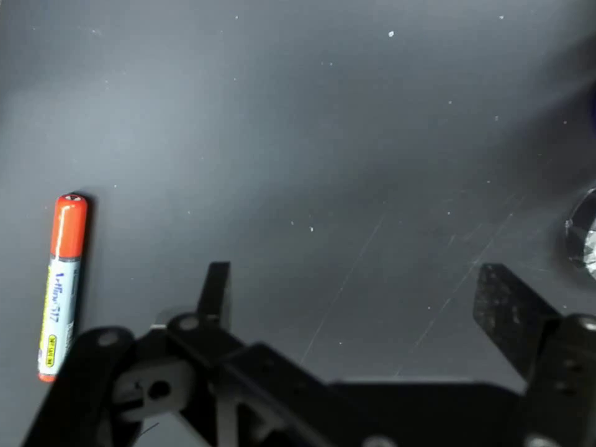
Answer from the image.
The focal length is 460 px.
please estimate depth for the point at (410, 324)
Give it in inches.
12.4
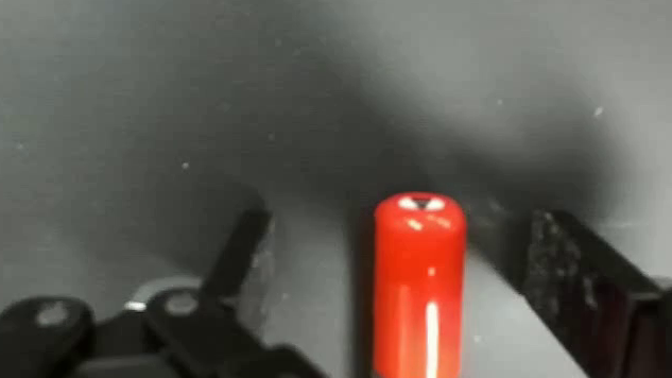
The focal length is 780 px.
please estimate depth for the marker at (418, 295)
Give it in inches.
6.3
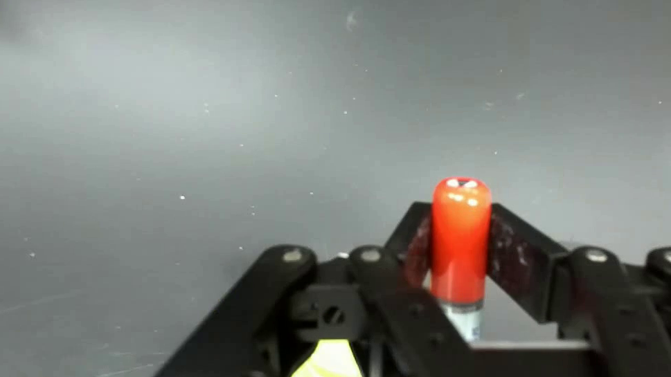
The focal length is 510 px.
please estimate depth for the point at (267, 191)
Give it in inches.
15.9
